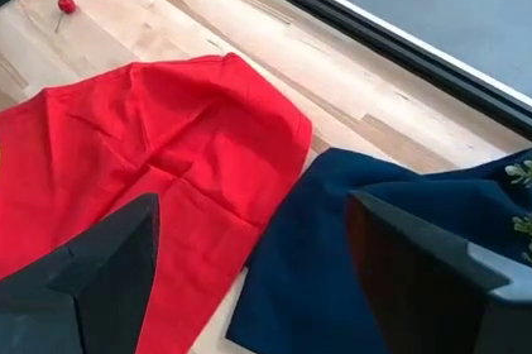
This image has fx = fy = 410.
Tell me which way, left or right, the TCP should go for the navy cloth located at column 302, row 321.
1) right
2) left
1) right

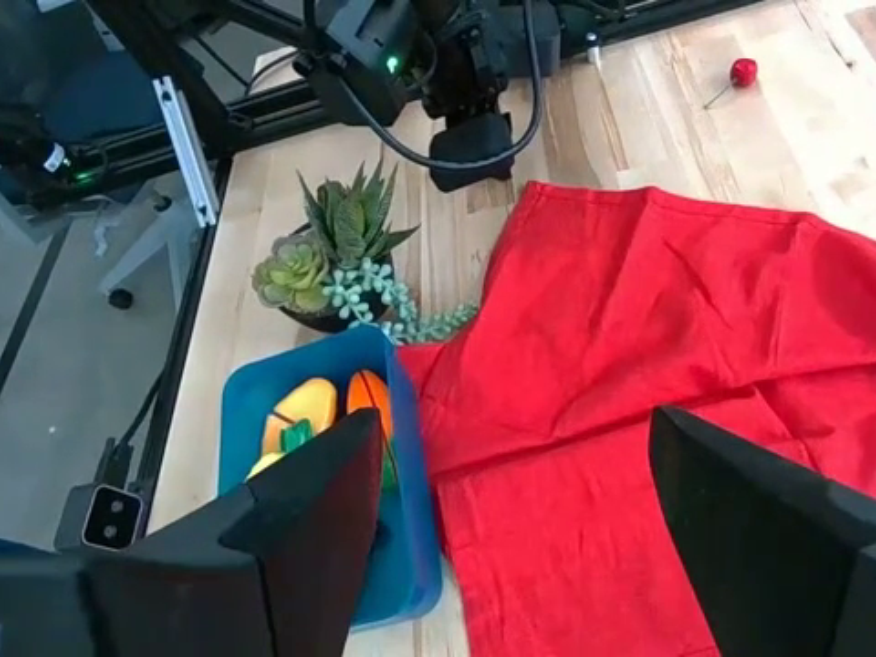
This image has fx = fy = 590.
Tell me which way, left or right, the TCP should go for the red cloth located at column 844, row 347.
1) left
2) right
2) right

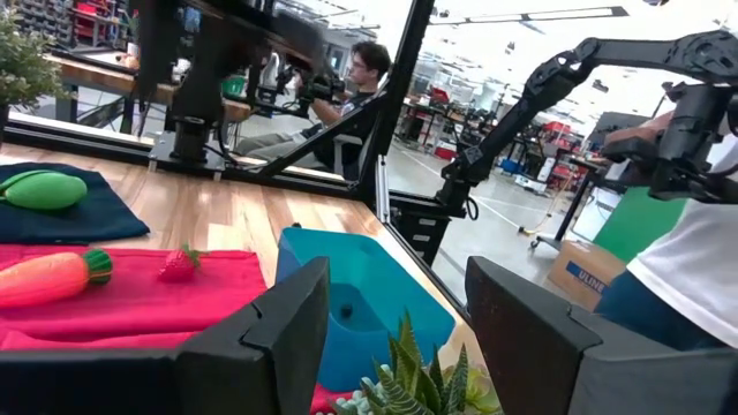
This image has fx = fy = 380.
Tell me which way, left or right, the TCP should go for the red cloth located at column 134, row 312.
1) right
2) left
2) left

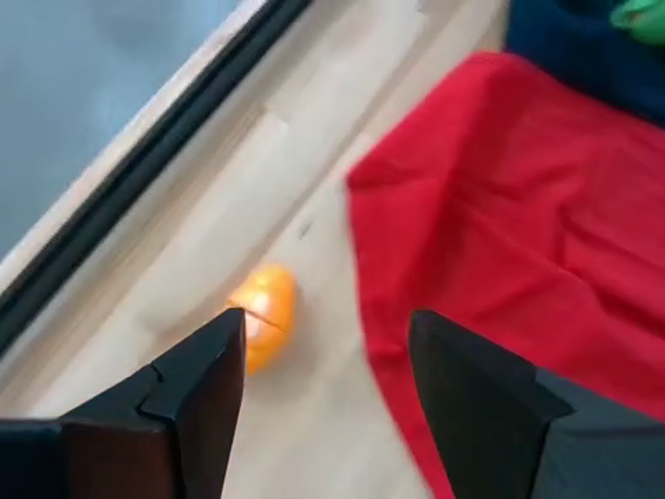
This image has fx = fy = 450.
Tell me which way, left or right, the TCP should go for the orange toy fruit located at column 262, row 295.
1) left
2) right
1) left

